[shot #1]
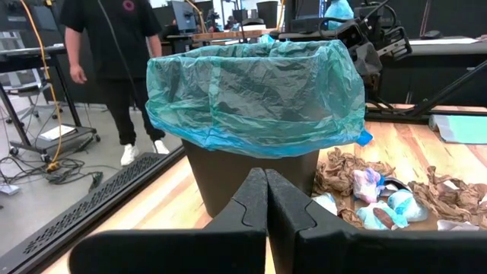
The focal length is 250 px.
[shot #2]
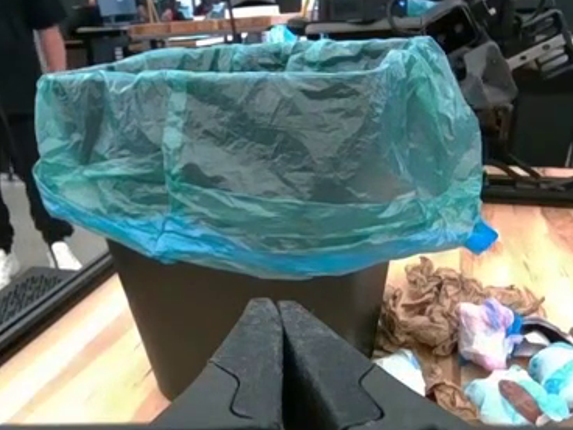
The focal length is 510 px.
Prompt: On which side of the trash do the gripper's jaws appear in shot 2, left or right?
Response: left

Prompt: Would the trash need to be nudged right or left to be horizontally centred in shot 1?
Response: left

